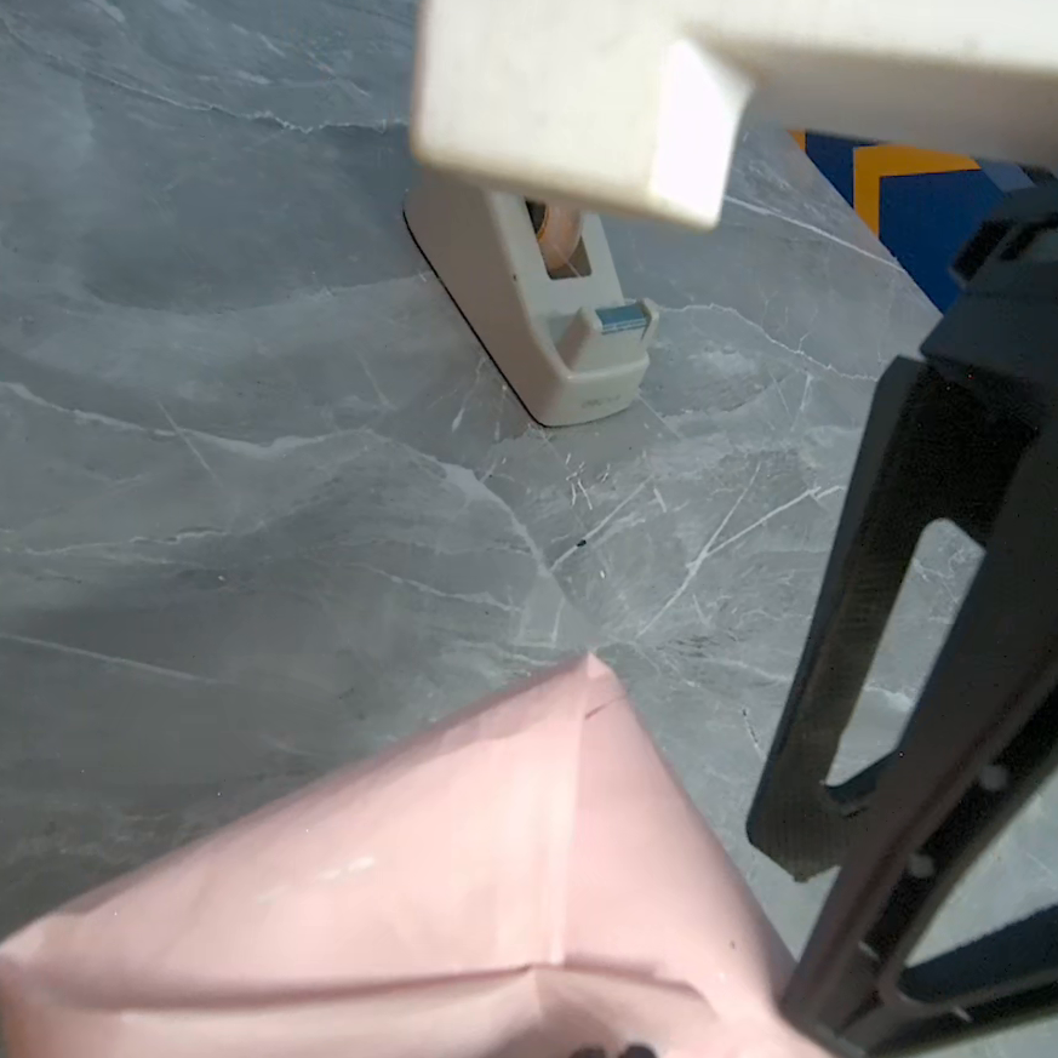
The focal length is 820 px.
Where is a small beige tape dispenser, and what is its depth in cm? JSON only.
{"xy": [553, 296], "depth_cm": 31.2}
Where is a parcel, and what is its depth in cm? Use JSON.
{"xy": [361, 1051], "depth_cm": 8.7}
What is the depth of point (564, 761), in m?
0.11
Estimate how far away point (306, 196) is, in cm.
32.2
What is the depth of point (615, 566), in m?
0.31
